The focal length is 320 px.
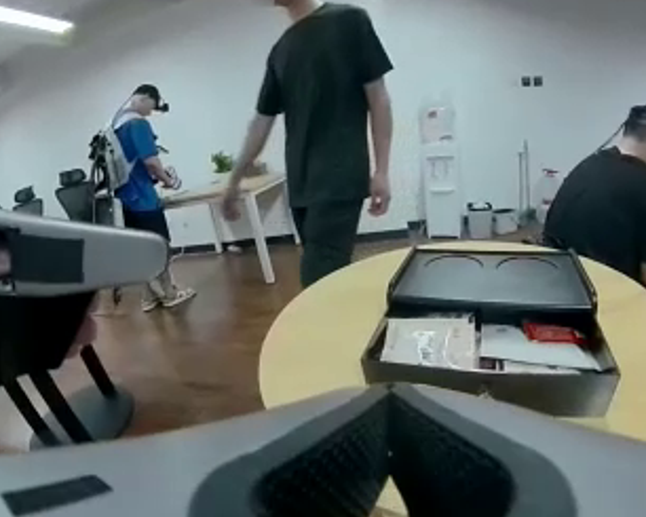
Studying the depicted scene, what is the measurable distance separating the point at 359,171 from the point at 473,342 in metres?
0.815

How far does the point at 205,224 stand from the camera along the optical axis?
3.376 metres

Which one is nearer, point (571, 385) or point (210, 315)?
point (571, 385)

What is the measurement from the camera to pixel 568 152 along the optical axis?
2.328 m

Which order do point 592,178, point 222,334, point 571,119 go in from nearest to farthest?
point 592,178 → point 222,334 → point 571,119

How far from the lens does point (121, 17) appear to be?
2712 millimetres

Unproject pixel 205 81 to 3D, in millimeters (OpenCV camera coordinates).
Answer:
(-1189, -1674, 2825)

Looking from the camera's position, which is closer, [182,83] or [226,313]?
[226,313]

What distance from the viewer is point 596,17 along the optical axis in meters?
1.777

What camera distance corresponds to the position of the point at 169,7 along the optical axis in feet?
8.524

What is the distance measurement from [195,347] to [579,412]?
187.9 centimetres

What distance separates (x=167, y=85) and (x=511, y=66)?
3.319m

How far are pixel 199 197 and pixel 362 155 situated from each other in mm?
1590

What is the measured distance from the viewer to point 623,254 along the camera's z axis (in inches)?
29.48

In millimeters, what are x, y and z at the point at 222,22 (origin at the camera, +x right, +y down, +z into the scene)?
(-1038, -2185, 2581)

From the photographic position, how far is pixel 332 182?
1.009 metres

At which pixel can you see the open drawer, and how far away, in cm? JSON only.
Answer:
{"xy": [488, 351], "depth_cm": 28.6}

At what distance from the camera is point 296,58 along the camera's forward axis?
0.931 m
